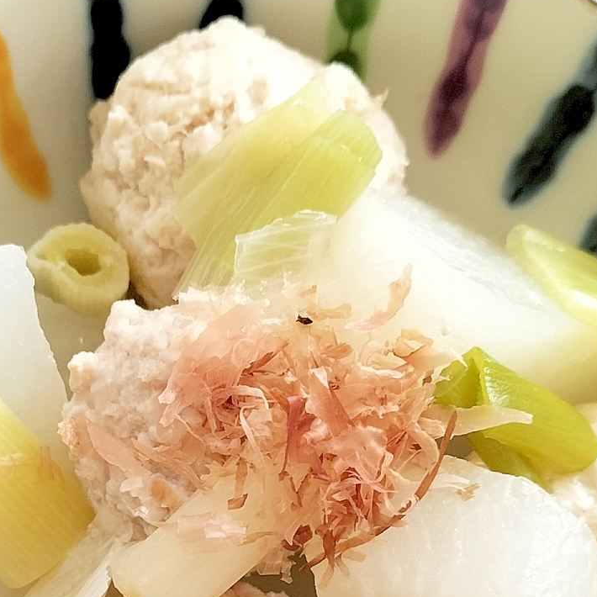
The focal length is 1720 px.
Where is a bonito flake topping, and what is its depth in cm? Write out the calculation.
Location: (295, 423)
Endpoints: (87, 426), (453, 420)
Apparent size = sqrt((453 - 87)^2 + (426 - 420)^2) = 366 px
Actual size: about 4.3 cm
Depth = focal length * actual size / apparent size = 1720 * 4.3 / 366 = 20.2 cm
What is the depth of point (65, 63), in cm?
23.6
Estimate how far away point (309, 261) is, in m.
0.213
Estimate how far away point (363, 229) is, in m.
0.214
